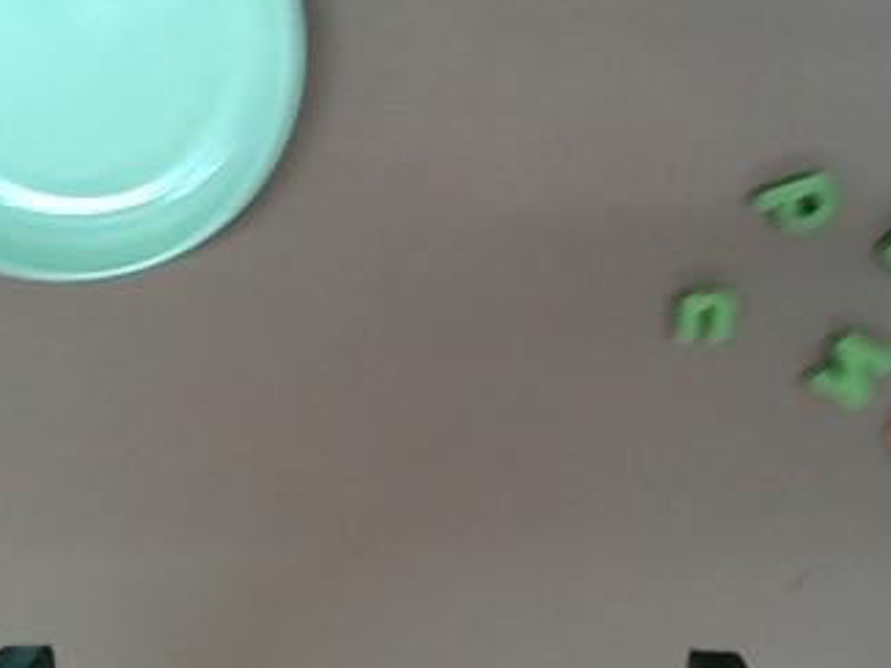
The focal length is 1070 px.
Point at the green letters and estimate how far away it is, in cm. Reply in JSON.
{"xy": [851, 366], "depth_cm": 50.9}
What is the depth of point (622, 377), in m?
0.514
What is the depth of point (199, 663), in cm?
56.0
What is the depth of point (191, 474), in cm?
52.0
